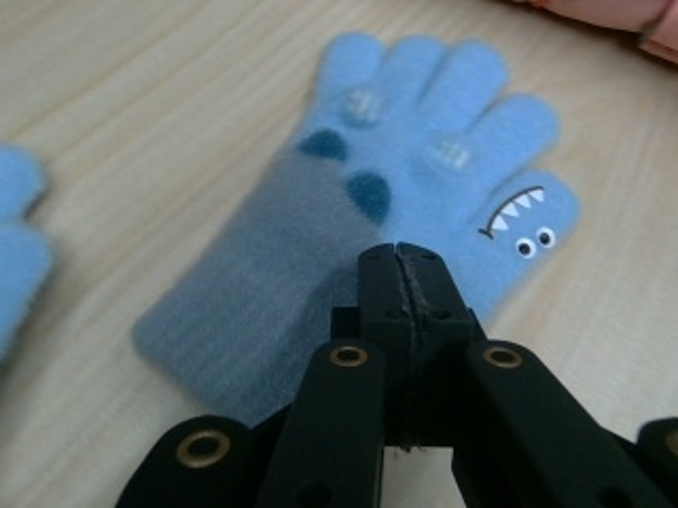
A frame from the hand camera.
[request] Please tell me the depth of the spot at pixel [251, 307] as seen from the camera. [m] Reply in plain English.
[reply] It's about 0.098 m away.
[request] Tell me how far into the scene the spot at pixel [524, 331] sits, measured from the camera. [m] Reply in plain English.
[reply] The depth is 0.117 m.
[request] How far apart, point to point, are the blue shark glove at [373, 212] and the spot at pixel [270, 248] (m)? Reply in plain English.
[reply] About 0.027 m, straight-line.
